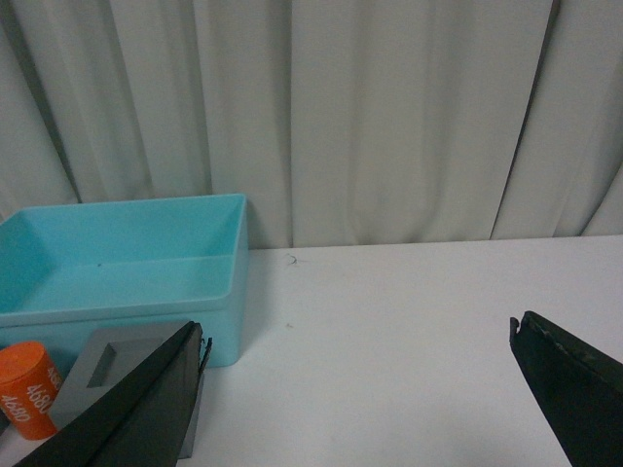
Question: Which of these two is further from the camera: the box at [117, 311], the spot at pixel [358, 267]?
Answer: the spot at pixel [358, 267]

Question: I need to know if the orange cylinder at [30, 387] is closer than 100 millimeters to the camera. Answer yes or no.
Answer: no

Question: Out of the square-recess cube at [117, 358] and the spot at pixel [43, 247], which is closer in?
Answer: the square-recess cube at [117, 358]

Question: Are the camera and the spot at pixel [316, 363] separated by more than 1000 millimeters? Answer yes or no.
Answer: no

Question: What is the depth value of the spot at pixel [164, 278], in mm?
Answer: roughly 554 millimeters

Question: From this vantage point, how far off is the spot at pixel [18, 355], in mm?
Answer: roughly 334 millimeters

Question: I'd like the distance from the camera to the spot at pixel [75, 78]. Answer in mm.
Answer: roughly 457 millimeters

